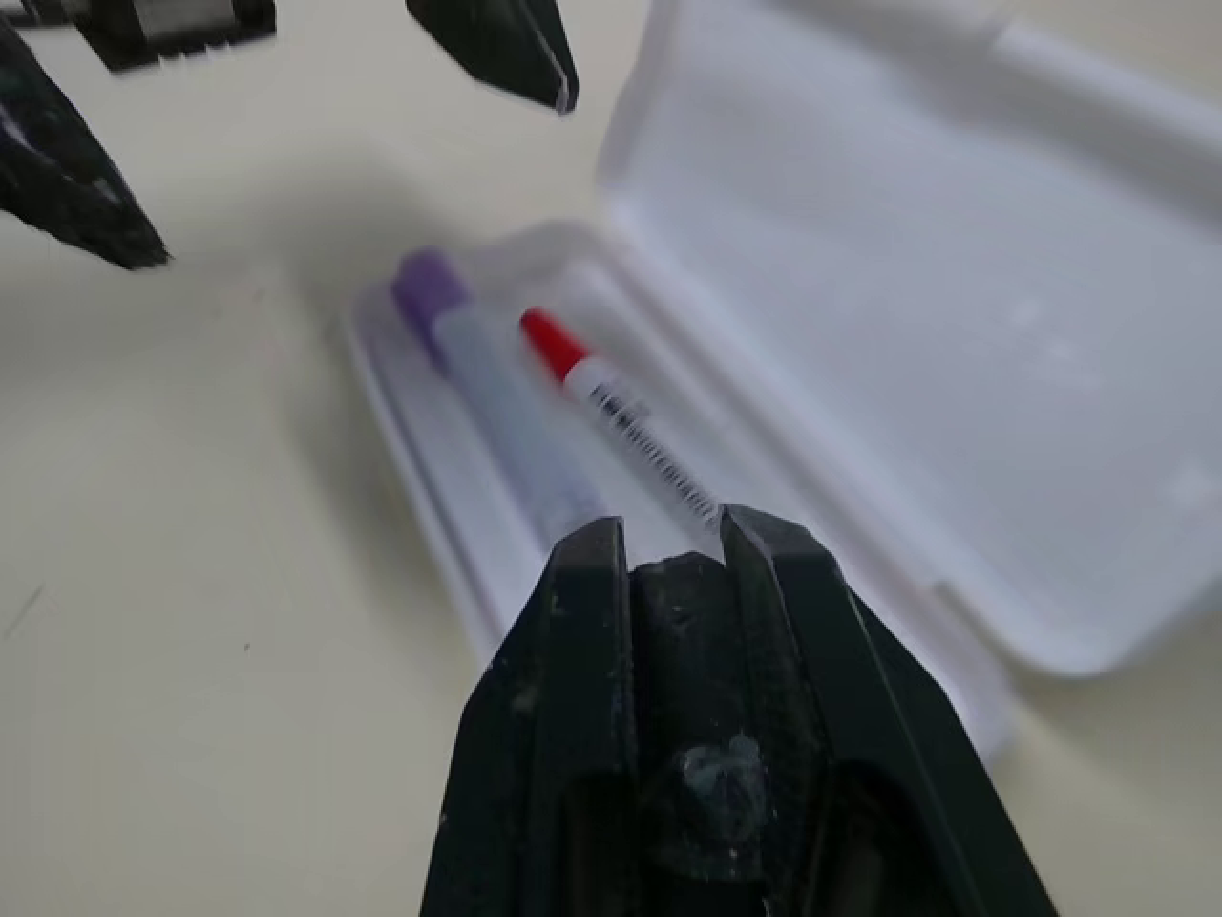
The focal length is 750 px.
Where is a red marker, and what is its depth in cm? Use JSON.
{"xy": [587, 377], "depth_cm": 21.1}
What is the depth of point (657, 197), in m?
0.23
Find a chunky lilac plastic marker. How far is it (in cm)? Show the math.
Position in the image: (554, 491)
Endpoints: (469, 408), (520, 377)
Size in pixels = sqrt((520 - 469)^2 + (408 - 377)^2) = 60 px
Physical size: about 1.6 cm
Depth = focal length * physical size / size in pixels = 750 * 1.6 / 60 = 20.0 cm
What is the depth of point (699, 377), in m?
0.22
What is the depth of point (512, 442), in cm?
19.7
